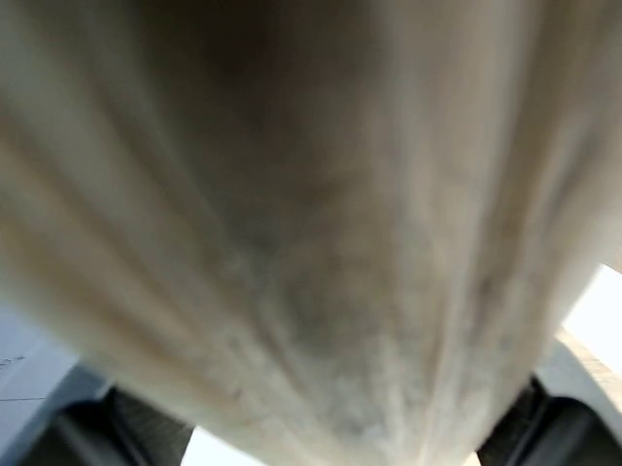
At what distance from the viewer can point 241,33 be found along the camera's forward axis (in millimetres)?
87

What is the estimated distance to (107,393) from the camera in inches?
2.37

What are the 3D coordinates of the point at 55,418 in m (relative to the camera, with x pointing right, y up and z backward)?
(-0.050, -0.032, -0.054)

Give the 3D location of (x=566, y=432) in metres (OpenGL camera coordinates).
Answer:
(0.048, -0.037, -0.058)

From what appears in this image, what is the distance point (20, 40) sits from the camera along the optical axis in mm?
88

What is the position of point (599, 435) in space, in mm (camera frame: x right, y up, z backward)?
(52, -35, -53)

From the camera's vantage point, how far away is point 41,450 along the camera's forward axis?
0.05m

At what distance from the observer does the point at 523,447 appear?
61 millimetres

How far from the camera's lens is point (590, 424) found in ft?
0.18

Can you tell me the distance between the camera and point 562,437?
58 millimetres

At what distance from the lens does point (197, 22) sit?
86mm

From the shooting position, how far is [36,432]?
0.171 feet
